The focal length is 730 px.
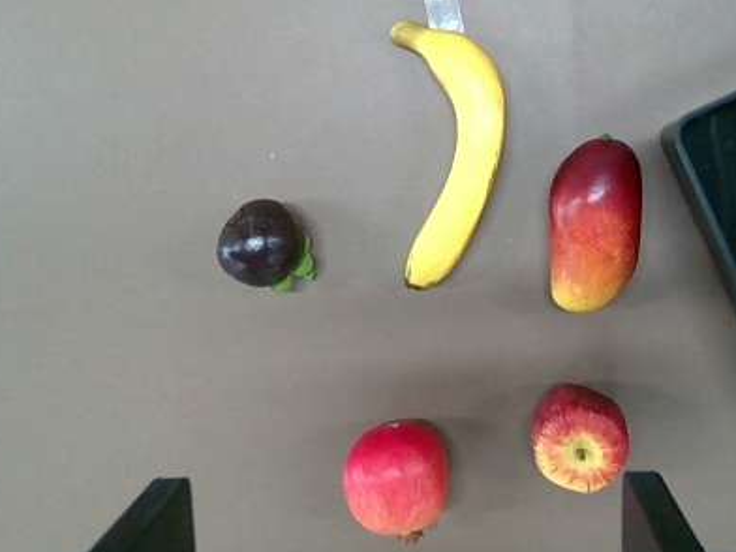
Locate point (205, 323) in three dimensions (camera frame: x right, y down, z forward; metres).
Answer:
(-0.124, 0.036, 0.590)

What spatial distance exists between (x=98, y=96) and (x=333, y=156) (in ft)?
0.61

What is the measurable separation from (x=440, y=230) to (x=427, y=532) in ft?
0.82

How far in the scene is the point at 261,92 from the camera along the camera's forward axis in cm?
54.3

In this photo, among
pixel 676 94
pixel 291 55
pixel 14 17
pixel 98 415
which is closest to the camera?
pixel 676 94

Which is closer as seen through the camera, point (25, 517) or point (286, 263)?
point (286, 263)

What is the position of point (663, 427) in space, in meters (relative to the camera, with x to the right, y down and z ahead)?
(0.224, 0.115, 0.537)

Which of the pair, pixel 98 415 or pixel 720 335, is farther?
pixel 98 415

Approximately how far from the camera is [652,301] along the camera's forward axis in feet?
1.70

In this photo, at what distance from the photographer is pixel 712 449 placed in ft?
1.75

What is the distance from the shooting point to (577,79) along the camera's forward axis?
49.7 cm

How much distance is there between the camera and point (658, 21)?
1.565ft

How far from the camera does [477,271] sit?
0.54 m

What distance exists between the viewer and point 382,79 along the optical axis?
52.4 cm

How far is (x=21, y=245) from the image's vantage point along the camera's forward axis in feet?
1.99

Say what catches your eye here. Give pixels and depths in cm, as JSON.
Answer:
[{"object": "apple", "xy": [577, 438], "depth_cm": 49.1}]

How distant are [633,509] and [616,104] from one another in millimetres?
412

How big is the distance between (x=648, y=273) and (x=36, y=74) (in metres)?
0.48
